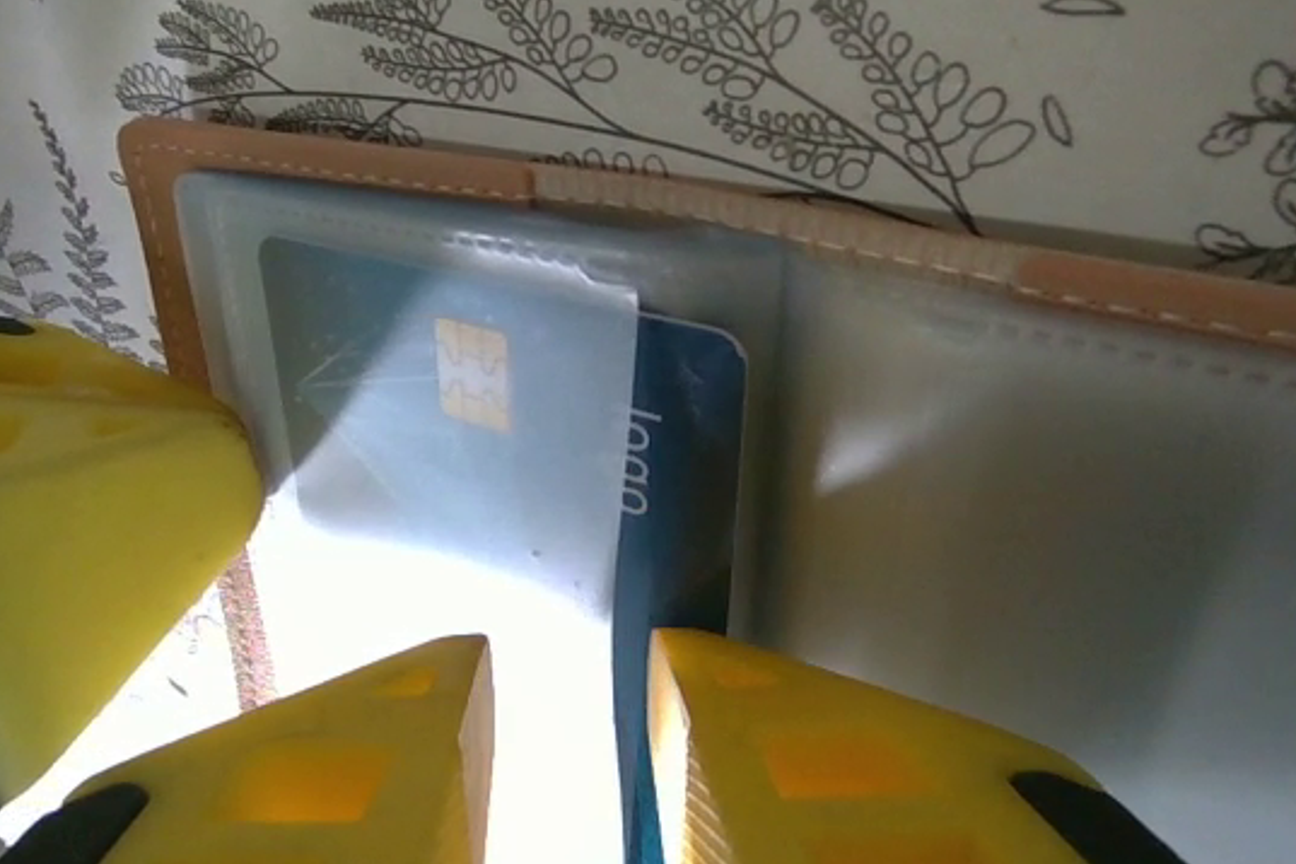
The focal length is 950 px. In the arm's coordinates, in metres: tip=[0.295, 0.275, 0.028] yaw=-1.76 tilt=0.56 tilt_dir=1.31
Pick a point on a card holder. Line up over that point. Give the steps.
Card holder: at (1034, 476)
Spot straight below the gripper: (622, 618)
Error right in the picture ≈ 0.036 m
Error up in the picture ≈ 0.026 m
Picture right, in the arm's axes = (cos(yaw), sin(yaw)) = (cos(-1.76), sin(-1.76)) = (-0.188, -0.982)
Picture up, in the arm's axes = (-sin(yaw), cos(yaw)) = (0.982, -0.188)
Move = error right · picture right + error up · picture up = 0.036 · (-0.188, -0.982) + 0.026 · (0.982, -0.188) = (0.019, -0.040) m
Goal = tip + move = (0.295, 0.275) + (0.019, -0.040) = (0.314, 0.235) m
Length of the move = √(0.019² + (-0.040)²) = 0.044 m
Already lined up (within 0.02 m)? 0.044 ≥ 0.02, so no
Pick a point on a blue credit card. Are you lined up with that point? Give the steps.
Blue credit card: at (691, 368)
Spot straight below the gripper: (622, 618)
Error right in the picture ≈ 0.006 m
Error up in the picture ≈ 0.031 m
Picture right, in the arm's axes = (cos(yaw), sin(yaw)) = (cos(-1.76), sin(-1.76)) = (-0.188, -0.982)
Picture up, in the arm's axes = (-sin(yaw), cos(yaw)) = (0.982, -0.188)
Move = error right · picture right + error up · picture up = 0.006 · (-0.188, -0.982) + 0.031 · (0.982, -0.188) = (0.029, -0.012) m
Goal = tip + move = (0.295, 0.275) + (0.029, -0.012) = (0.324, 0.263) m
Length of the move = √(0.029² + (-0.012)²) = 0.031 m
Lined up (within 0.02 m)? 0.031 ≥ 0.02, so no
